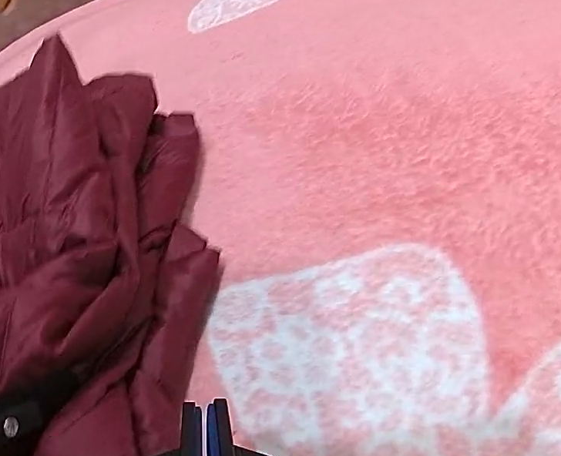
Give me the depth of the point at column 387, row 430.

0.146 metres

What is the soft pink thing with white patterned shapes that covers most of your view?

It looks like a fuzzy pink blanket.

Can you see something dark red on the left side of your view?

Yes, there is a dark red item on the left.

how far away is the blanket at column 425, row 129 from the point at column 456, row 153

0.027 metres

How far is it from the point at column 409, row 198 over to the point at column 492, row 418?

0.103 metres

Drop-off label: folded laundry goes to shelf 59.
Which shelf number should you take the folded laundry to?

Shelf 59

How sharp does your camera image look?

Slightly soft and grainy

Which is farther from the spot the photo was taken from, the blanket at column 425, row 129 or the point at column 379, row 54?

the point at column 379, row 54

